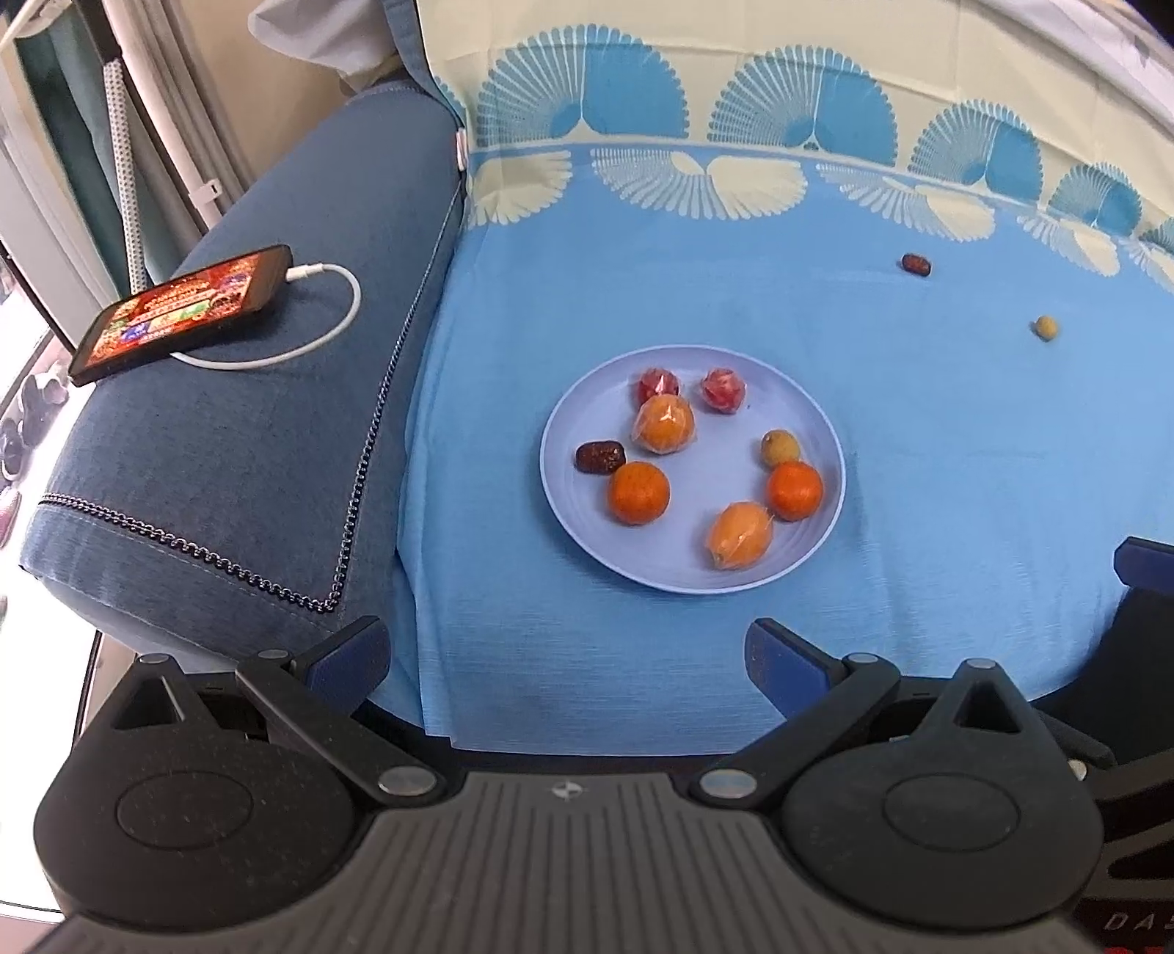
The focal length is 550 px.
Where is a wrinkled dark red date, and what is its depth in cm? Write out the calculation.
Pixel: (596, 455)
Edges: (575, 457), (625, 457)
Size in pixels = 625 - 575 = 50 px
Real size ≈ 3.3 cm
Depth = focal length * real size / size in pixels = 550 * 3.3 / 50 = 36.3 cm
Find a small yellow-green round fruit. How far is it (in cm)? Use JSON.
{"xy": [780, 445], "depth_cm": 34.4}
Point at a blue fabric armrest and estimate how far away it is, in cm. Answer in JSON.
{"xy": [221, 511], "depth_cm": 22.4}
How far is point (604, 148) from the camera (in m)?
0.60
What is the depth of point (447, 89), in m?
0.53
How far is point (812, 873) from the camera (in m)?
0.04
